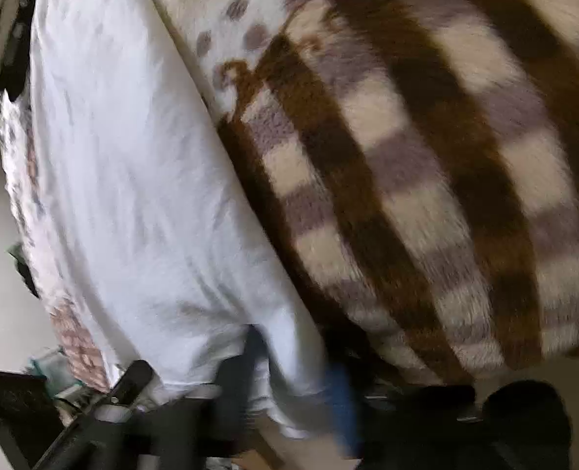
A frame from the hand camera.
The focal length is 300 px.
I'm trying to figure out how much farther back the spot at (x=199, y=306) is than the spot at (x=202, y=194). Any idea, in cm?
That's about 2.3 cm.
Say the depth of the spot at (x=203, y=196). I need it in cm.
The camera is 12.0 cm from the spot at (x=203, y=196).
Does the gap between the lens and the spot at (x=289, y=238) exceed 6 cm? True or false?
True.
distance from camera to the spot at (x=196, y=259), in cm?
Somewhere near 13.1 cm.
